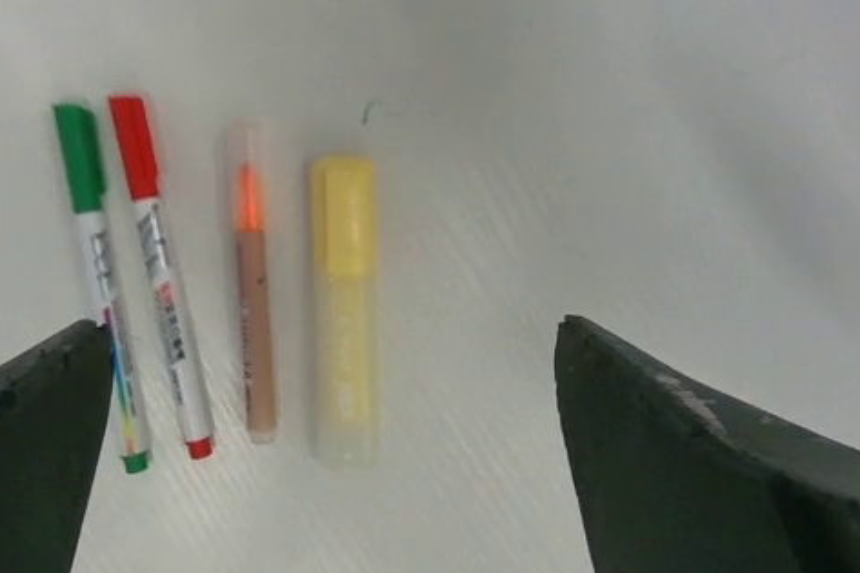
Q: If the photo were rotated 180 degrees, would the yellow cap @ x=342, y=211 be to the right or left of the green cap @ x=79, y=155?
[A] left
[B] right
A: [A]
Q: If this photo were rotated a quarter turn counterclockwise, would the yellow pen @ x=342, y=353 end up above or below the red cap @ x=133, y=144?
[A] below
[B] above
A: [B]
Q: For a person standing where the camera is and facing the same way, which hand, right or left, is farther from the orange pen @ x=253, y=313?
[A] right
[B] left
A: [A]
